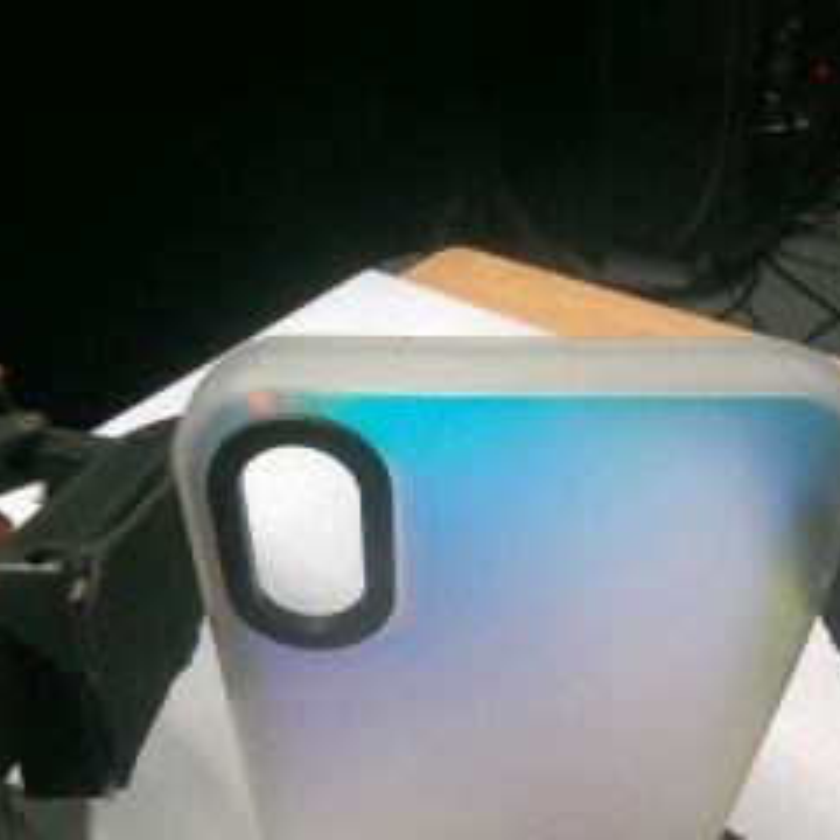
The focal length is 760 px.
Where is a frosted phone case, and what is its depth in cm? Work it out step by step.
Pixel: (614, 484)
Edges: (204, 589), (824, 589)
Apparent size = 824 - 204 = 620 px
True size ≈ 6.3 cm
Distance = focal length · true size / apparent size = 760 · 6.3 / 620 = 7.7 cm
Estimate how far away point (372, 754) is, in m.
0.089
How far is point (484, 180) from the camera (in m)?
1.545
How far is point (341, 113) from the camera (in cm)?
136.6
